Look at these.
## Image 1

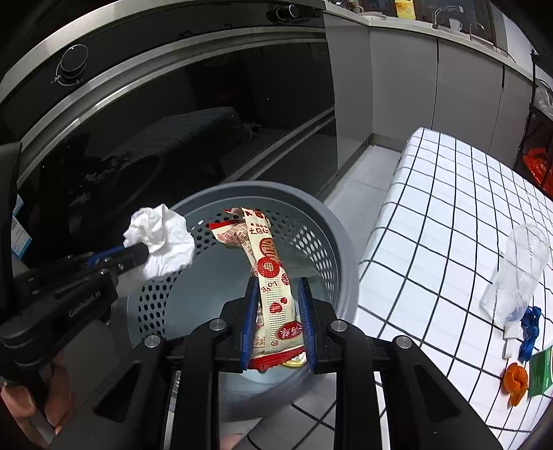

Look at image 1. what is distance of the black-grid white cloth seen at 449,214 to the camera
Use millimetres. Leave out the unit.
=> 201
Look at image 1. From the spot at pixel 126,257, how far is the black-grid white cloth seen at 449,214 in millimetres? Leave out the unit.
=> 337
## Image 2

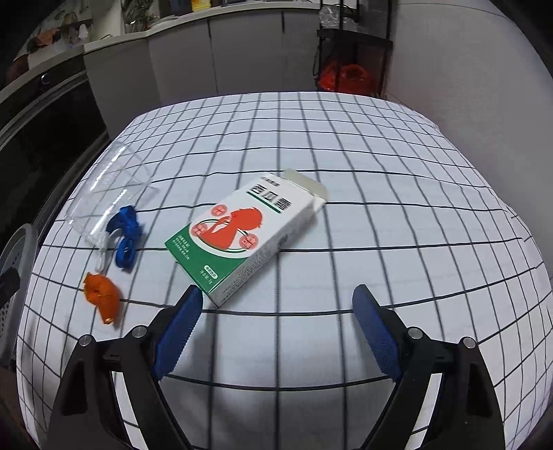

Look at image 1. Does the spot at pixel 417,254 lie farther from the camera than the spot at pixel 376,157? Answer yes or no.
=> no
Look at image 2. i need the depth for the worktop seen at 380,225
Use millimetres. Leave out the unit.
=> 164
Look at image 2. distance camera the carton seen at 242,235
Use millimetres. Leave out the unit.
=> 129
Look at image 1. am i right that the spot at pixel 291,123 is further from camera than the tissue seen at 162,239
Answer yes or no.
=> yes
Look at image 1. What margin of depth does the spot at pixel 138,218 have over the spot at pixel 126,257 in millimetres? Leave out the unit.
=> 30
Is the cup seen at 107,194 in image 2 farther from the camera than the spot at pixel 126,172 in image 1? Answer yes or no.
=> no
